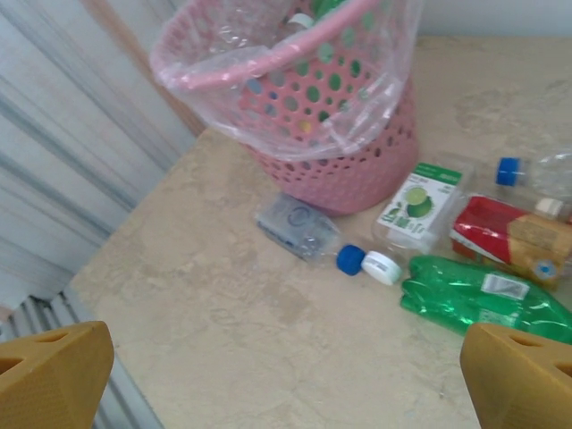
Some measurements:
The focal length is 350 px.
Sweeping your eyes left to right across the picture, which one do you see second, the blue cap at (350, 258) or the crushed green plastic bottle at (458, 295)?
the crushed green plastic bottle

I want a half-size crop that excludes the crushed green plastic bottle at (458, 295). Which half do I discard, right or left?
right

